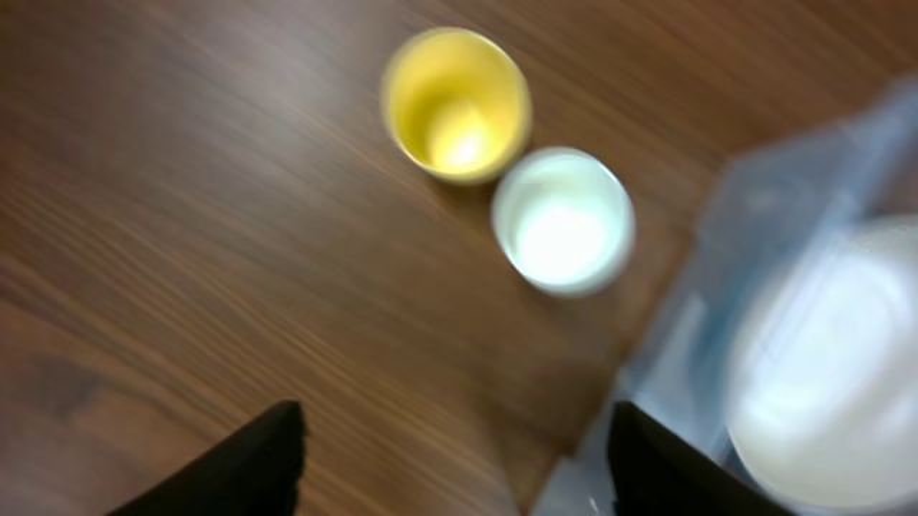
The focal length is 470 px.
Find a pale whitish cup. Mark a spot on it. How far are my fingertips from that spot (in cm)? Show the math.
Where the fingertips would meet: pixel (457, 424), depth ~ 9.5 cm
Pale whitish cup: pixel (562, 212), depth ~ 28.3 cm
Forward = object depth - fingertip depth = 28.3 - 9.5 = 18.8 cm
Right of the fingertips ~ 6.2 cm
Down from the fingertips ~ -6.2 cm
Straight-line distance = sqrt(forward**2 + right**2 + down**2) = sqrt(18.8**2 + 6.2**2 + (-6.2)**2) = 20.7 cm
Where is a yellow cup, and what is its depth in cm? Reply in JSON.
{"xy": [456, 105], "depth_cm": 32.4}
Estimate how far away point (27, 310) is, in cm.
32.9
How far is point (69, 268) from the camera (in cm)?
32.8
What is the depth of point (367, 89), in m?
0.330
